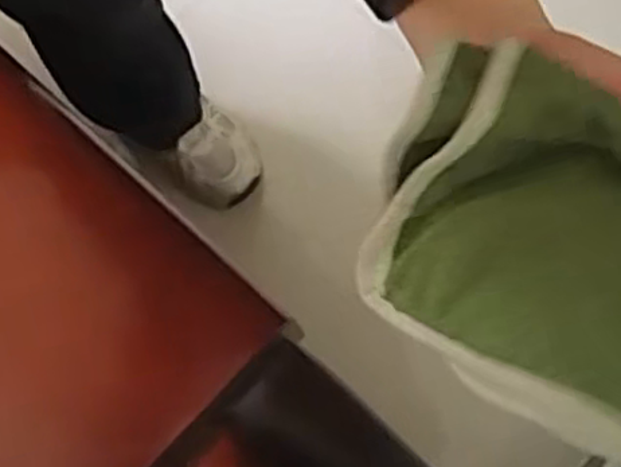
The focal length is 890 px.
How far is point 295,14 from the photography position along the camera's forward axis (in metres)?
1.413

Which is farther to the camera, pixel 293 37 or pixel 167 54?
pixel 293 37

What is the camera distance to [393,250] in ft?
1.118

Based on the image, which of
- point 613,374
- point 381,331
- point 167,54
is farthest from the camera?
point 381,331

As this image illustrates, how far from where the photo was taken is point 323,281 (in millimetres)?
1450

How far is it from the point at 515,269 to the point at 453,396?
105.3 cm

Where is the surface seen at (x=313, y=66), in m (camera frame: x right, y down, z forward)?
(0.006, -0.265, 1.426)

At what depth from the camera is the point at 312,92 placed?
4.682 feet

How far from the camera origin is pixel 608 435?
265 millimetres

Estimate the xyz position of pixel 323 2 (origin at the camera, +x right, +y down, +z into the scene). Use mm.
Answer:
(21, -363, 1407)

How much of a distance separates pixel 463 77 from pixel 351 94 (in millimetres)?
1152

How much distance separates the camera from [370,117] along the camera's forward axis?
144.1 cm

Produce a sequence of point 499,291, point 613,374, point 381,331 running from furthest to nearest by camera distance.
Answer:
point 381,331 > point 499,291 > point 613,374

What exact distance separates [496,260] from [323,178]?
114.1cm

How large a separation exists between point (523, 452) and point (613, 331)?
3.450 feet

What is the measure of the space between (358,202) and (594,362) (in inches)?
46.55

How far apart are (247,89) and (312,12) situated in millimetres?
158

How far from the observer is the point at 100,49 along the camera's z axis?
3.071 feet

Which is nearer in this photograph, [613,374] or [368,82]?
[613,374]

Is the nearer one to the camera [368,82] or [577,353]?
[577,353]

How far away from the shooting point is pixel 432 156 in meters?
0.303

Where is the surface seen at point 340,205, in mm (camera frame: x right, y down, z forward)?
(49, -46, 1448)

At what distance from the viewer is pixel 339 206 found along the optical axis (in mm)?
1449
